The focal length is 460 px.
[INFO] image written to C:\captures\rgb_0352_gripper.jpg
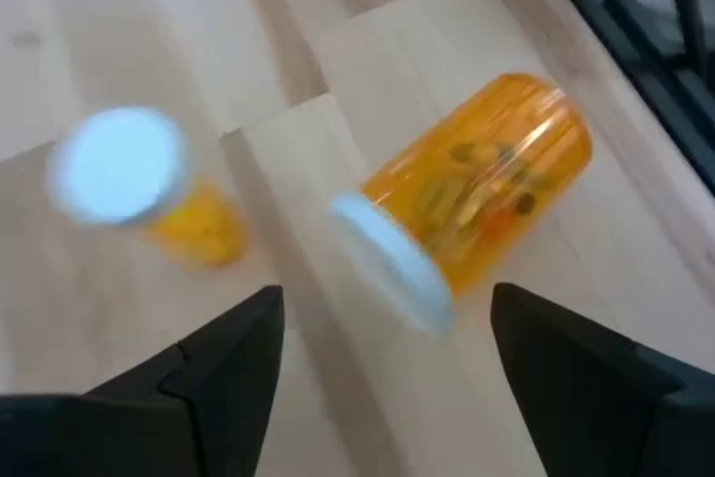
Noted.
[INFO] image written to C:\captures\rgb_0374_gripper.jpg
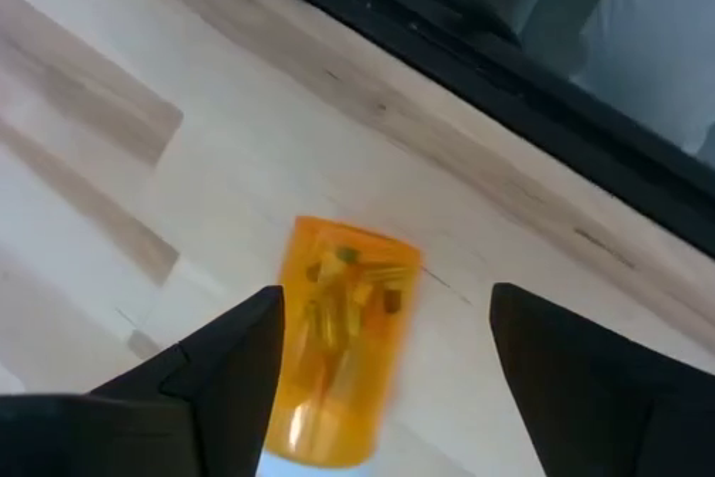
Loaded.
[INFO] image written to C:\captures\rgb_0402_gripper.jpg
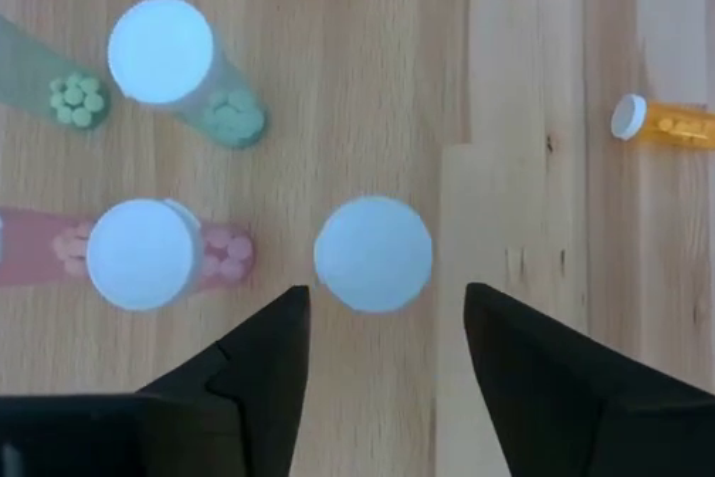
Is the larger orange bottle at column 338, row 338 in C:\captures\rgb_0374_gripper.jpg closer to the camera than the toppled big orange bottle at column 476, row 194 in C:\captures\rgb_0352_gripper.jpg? no
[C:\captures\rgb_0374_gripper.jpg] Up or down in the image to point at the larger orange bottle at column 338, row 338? down
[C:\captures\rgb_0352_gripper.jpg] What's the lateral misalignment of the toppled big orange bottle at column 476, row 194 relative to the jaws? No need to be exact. right 2cm
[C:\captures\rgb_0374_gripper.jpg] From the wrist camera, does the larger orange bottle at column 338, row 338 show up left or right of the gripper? left
